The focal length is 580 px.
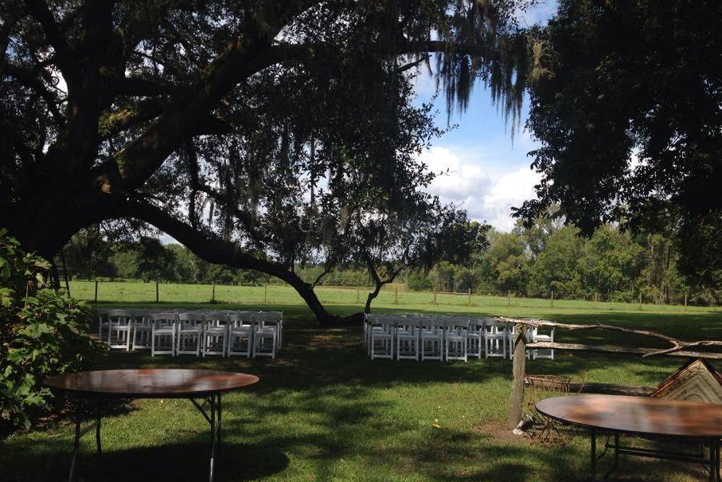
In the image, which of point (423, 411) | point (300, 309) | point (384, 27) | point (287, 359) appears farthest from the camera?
point (300, 309)

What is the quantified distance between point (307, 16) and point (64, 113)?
7496 mm

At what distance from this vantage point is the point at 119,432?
5.68 m

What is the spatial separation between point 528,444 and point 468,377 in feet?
12.9

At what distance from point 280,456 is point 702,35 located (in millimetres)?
11499

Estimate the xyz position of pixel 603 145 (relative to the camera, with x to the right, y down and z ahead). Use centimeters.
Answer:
(580, -228, 1391)

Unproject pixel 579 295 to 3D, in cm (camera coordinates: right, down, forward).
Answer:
(2581, 650, 6892)

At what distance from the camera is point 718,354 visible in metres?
5.17

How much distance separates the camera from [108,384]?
4136 millimetres

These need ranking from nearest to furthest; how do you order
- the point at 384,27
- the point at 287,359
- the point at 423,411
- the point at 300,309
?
the point at 423,411 < the point at 384,27 < the point at 287,359 < the point at 300,309

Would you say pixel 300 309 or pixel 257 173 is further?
pixel 300 309

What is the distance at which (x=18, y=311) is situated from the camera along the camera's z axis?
210 inches

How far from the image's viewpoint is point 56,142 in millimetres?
10337

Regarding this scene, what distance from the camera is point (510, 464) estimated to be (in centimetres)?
496

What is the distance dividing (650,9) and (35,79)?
12677 mm

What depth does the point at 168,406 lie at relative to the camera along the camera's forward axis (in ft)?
22.6

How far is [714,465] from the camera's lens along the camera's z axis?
359 centimetres

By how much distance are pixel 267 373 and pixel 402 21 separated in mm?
5840

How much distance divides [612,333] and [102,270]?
30.4 metres

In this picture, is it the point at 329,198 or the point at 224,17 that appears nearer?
the point at 329,198

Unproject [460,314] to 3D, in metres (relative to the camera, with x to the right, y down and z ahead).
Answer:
(4.78, 3.52, 27.99)

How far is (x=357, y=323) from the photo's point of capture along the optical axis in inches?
761

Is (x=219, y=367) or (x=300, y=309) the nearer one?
(x=219, y=367)
